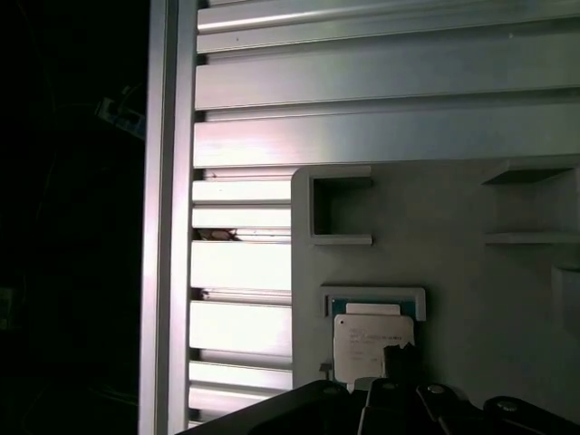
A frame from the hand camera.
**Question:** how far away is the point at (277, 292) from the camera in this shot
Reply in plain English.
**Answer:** Roughly 220 millimetres from the viewpoint.

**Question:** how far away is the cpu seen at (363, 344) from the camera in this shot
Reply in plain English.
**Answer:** Roughly 185 millimetres from the viewpoint.

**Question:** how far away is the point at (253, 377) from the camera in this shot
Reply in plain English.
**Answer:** Roughly 219 millimetres from the viewpoint.

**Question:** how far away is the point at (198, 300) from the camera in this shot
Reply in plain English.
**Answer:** Roughly 236 millimetres from the viewpoint.

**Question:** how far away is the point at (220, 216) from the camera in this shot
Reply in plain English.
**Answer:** Roughly 233 millimetres from the viewpoint.

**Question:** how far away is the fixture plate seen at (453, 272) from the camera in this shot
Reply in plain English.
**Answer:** Roughly 184 millimetres from the viewpoint.

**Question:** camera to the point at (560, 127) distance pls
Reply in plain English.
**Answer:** 178 millimetres from the camera.

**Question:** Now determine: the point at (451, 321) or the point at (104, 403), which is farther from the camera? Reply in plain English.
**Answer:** The point at (104, 403) is deeper.

